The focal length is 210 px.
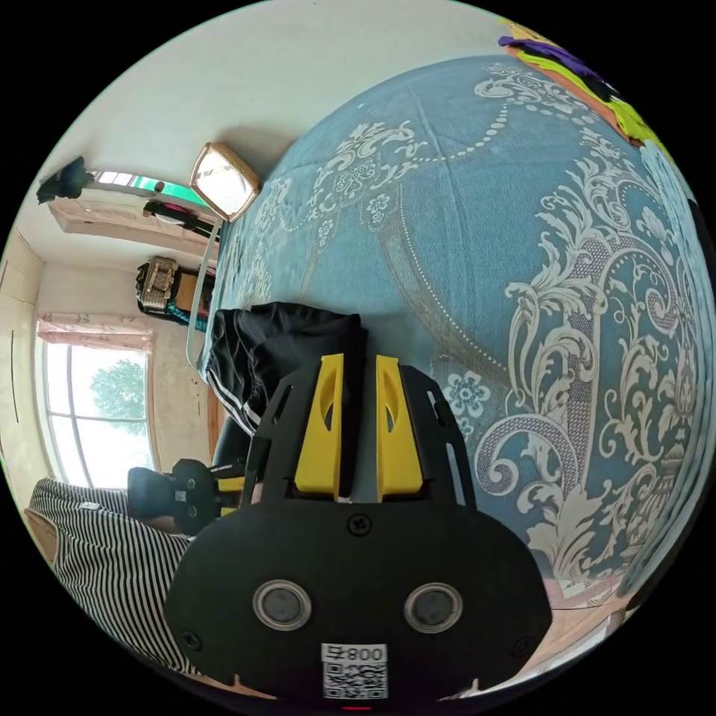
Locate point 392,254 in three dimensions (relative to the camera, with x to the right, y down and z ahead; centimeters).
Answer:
(3.4, -11.4, 19.9)

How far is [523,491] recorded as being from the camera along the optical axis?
104 mm

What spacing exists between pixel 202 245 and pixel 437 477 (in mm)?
2131

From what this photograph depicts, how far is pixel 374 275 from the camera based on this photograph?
0.698 feet

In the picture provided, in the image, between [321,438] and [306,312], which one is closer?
[321,438]

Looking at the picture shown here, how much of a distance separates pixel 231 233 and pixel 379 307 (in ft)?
3.201

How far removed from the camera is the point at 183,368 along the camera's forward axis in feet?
6.851

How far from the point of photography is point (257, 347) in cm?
31.0

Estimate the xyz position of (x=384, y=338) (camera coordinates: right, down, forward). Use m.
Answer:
(0.023, -0.025, 0.198)

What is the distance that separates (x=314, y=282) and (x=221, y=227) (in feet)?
3.177

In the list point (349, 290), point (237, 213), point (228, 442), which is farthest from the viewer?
point (237, 213)

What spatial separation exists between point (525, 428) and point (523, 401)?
0.019 metres

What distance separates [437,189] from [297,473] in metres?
0.263

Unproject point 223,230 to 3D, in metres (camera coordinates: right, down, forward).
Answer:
(-0.671, -0.658, 0.773)

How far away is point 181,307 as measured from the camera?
1528 mm

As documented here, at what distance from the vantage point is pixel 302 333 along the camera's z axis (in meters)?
0.242

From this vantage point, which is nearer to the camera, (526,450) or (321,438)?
(321,438)

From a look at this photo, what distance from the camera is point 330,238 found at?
27.1 centimetres

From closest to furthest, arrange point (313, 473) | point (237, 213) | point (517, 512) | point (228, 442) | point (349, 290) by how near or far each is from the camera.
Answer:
point (313, 473), point (517, 512), point (349, 290), point (228, 442), point (237, 213)

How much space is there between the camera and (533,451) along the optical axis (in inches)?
4.18

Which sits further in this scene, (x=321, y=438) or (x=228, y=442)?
(x=228, y=442)

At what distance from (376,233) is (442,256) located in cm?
9.4

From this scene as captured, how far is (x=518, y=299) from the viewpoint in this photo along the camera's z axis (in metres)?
0.122
